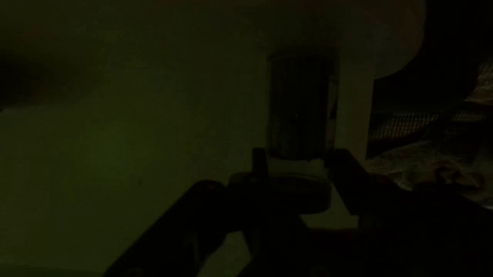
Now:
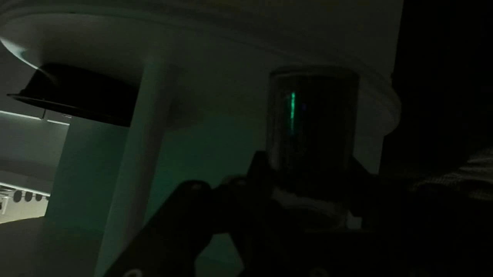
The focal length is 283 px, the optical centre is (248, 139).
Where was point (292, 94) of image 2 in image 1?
moved
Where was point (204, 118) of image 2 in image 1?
[102, 81]
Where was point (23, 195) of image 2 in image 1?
out of view
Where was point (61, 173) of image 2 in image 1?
out of view
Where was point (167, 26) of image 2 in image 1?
out of view
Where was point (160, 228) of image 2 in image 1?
on the gripper
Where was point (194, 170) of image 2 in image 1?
[104, 162]
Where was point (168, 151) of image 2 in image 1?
[57, 138]
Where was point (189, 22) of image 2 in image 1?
out of view
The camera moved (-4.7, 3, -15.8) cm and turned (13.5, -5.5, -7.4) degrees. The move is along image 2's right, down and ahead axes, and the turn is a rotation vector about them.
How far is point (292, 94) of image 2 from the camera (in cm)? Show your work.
Match in image 1: it moved, so can't triangulate
Estimated depth ~ 13.8 cm
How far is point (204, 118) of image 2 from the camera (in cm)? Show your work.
Match in image 1: (102, 81)
Lens distortion: small
Without the rotation = (102, 81) rotated by (-13.5, 5.5, 7.4) degrees = (142, 134)
Disparity in x = 142 - 204 = -62 px
Pixels from centre = 142 - 248 = -106 px
Depth = (focal length * move right - pixels from centre * move ahead) / disparity = (283 * (-4.7) - (-106) * (-15.8)) / (-62) = (-1330.1 - 1674.8) / (-62) = -3004.9 / (-62) = 48.5 cm
